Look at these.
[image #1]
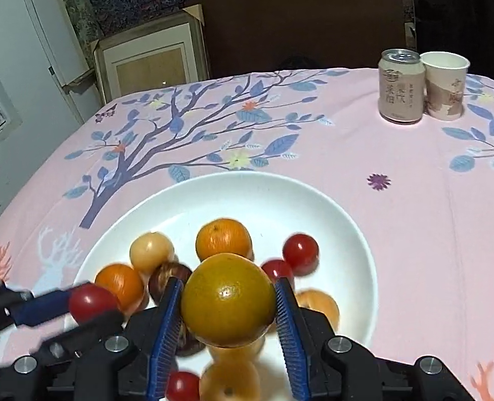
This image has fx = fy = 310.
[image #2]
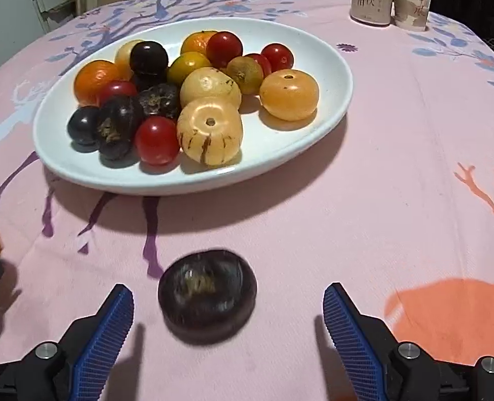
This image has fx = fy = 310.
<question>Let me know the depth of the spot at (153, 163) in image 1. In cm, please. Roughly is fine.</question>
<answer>43 centimeters</answer>
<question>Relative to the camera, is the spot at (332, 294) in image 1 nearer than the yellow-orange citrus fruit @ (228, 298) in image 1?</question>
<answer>no</answer>
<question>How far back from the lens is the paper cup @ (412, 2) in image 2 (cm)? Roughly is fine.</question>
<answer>36 centimeters</answer>
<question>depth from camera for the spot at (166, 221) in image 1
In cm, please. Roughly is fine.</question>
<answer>31 centimeters</answer>
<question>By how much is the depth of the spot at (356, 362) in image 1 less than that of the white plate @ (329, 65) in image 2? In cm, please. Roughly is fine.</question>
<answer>17 centimeters</answer>
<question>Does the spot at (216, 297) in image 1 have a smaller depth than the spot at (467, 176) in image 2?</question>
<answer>yes</answer>
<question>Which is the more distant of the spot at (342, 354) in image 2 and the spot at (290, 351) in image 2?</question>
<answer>the spot at (290, 351) in image 2</answer>
